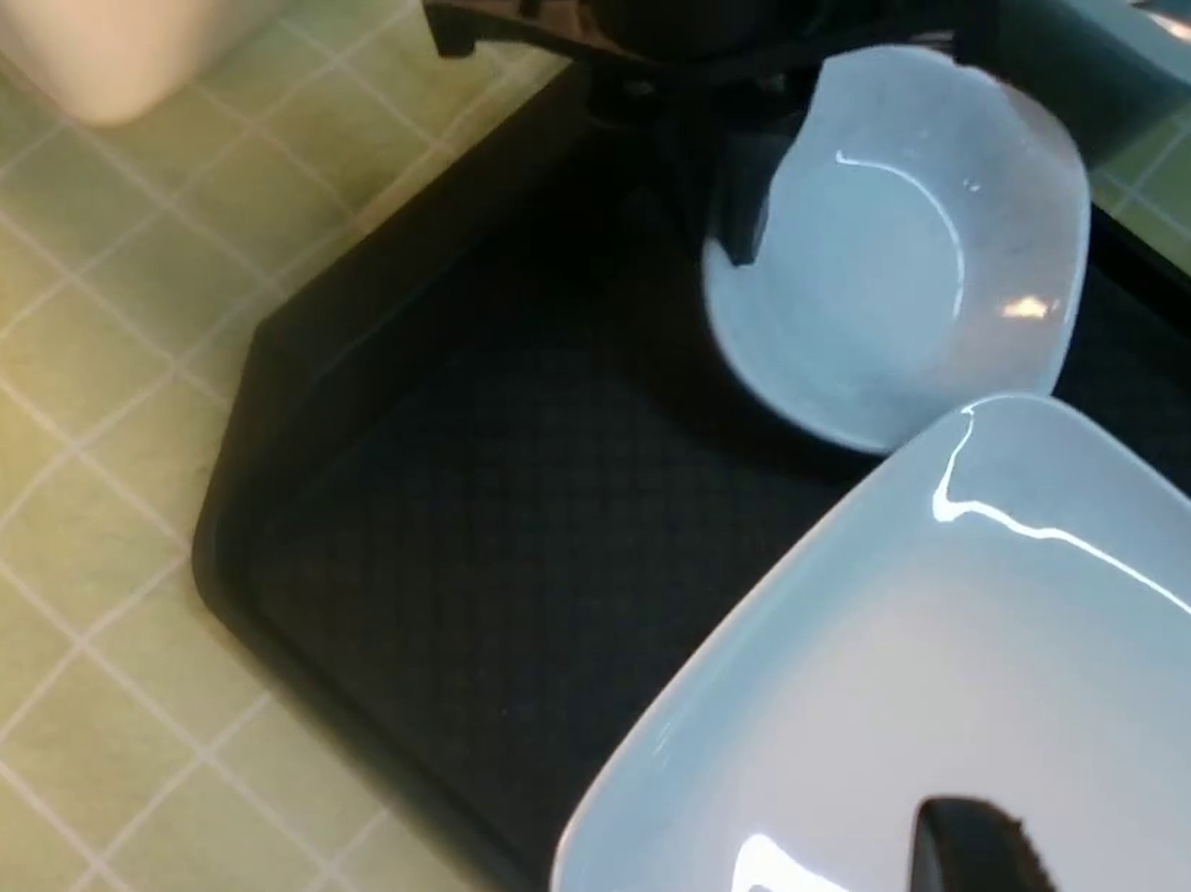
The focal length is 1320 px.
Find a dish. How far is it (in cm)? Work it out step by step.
Location: (896, 310)
Edges: (804, 427), (1024, 96)
Span in pixels = sqrt((1024 - 804)**2 + (427 - 96)**2) = 397 px
Physical span ~ 12.1 cm
Depth = focal length * physical span / span in pixels = 1320 * 12.1 / 397 = 40.2 cm
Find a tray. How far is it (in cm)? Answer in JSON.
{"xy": [514, 492], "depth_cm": 40.2}
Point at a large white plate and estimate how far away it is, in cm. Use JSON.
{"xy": [1018, 642], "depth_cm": 39.7}
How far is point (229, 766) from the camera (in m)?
0.37
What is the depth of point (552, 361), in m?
0.42
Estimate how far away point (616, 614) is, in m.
0.39
